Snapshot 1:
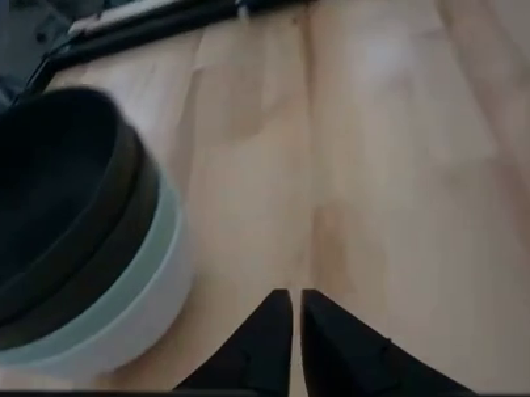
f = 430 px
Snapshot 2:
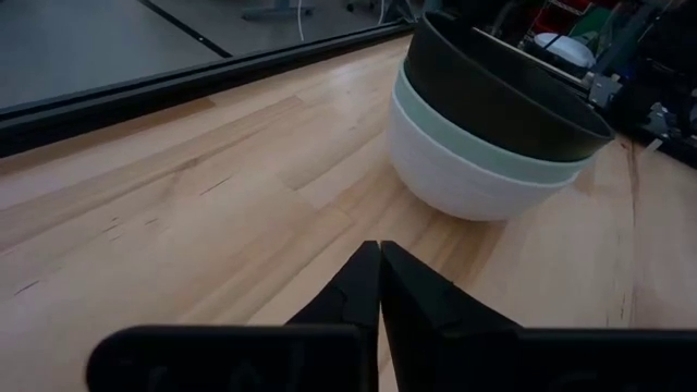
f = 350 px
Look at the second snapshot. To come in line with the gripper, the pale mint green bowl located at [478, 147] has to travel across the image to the left.
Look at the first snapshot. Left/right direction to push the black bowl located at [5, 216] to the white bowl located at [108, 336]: right.
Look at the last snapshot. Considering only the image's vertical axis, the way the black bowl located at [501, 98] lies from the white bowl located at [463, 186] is up.
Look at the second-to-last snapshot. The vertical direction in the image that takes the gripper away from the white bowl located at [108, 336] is up.
